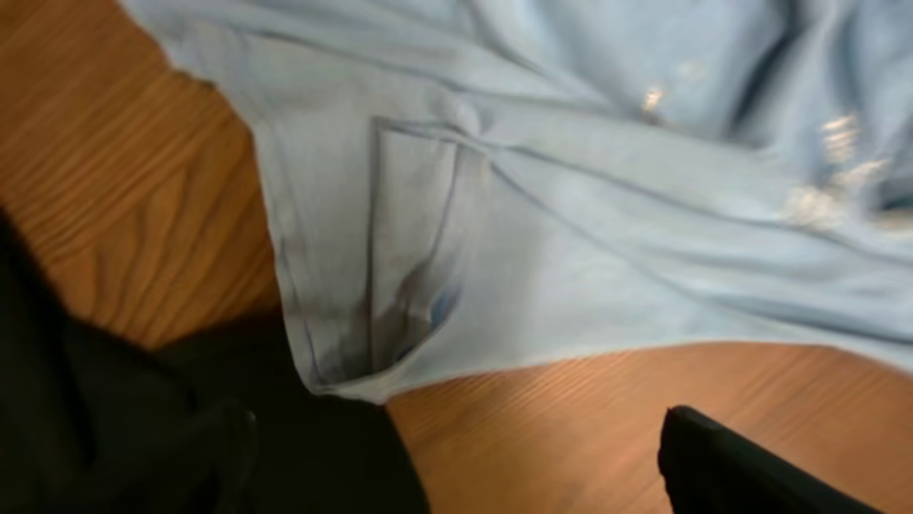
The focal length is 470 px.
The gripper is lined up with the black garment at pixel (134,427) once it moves 16.7 centimeters left and 11.1 centimeters down.
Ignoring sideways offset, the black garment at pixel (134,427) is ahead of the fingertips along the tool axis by 10.3 centimeters.
